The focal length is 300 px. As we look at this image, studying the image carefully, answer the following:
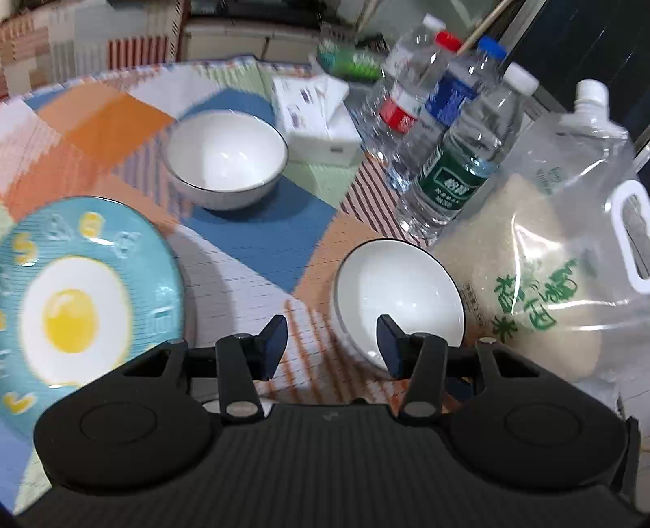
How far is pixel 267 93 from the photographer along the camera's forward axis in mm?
418

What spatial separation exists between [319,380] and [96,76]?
568 mm

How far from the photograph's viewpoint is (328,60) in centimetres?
40.0

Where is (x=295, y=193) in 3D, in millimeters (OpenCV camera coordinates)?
(-37, -63, 329)

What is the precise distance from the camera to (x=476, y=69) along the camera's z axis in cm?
24.2

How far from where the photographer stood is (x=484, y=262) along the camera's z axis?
0.232 m

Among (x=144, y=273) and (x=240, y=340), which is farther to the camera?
(x=144, y=273)

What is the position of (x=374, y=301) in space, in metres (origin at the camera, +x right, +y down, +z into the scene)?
(0.040, 0.045, 0.259)

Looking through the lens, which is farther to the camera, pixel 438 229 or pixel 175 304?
pixel 438 229

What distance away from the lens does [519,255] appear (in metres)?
0.203

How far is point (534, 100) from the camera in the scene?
567 mm

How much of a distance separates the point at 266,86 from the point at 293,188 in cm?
22.6

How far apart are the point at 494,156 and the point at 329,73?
0.285 metres

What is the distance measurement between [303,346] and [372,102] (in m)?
0.352

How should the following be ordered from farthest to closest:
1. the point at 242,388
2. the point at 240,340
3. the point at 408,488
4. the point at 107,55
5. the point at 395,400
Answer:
the point at 107,55, the point at 395,400, the point at 240,340, the point at 242,388, the point at 408,488

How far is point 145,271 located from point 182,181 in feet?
0.252

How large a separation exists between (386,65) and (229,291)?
36.0cm

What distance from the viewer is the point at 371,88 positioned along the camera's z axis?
41.9cm

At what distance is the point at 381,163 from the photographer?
1.348ft

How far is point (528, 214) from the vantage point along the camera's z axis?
202mm

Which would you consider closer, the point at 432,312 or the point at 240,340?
the point at 240,340

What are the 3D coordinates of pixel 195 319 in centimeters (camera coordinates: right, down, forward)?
(-10.7, 5.5, 22.1)

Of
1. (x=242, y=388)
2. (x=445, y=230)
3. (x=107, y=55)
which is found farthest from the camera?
(x=107, y=55)
